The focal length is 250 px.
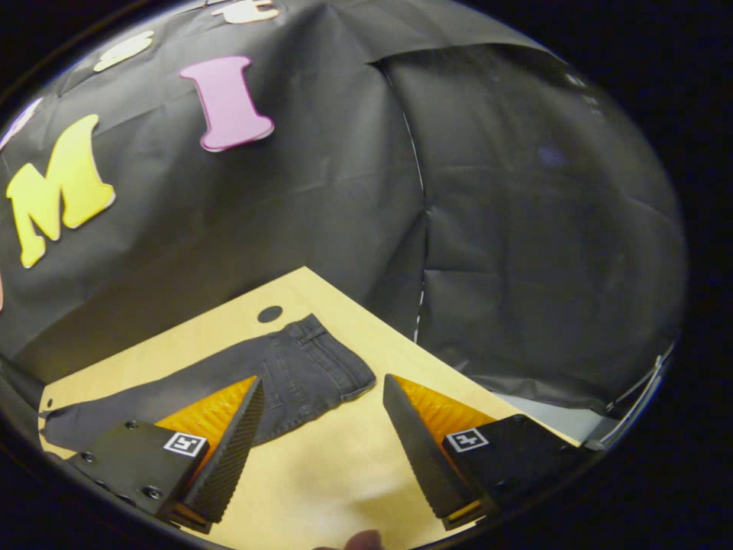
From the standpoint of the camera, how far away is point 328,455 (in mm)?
179

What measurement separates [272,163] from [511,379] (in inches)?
38.80

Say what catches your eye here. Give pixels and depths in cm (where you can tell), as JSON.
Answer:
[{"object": "cuffs", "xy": [56, 428]}, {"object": "counter", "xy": [327, 473]}, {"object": "waist", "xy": [334, 359], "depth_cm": 29.2}, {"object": "jeans", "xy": [303, 375], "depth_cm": 27.4}]

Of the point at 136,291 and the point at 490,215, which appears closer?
the point at 136,291

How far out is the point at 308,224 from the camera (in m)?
0.524

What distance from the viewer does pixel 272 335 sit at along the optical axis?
0.343 meters

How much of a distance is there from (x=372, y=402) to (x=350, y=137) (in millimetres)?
573

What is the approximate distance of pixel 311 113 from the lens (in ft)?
1.378

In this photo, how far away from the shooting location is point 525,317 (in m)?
0.565

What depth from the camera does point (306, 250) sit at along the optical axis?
21.63 inches

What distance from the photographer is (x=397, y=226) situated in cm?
60.8

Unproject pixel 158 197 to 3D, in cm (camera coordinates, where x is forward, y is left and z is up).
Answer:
(31.8, 38.4, 17.7)

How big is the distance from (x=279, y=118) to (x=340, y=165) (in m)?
0.186

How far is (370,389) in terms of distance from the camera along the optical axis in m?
0.257

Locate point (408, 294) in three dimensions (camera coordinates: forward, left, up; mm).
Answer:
(729, -127, -65)

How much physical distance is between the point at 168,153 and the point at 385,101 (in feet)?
1.691

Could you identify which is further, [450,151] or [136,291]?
[450,151]

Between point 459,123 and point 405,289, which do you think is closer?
point 459,123
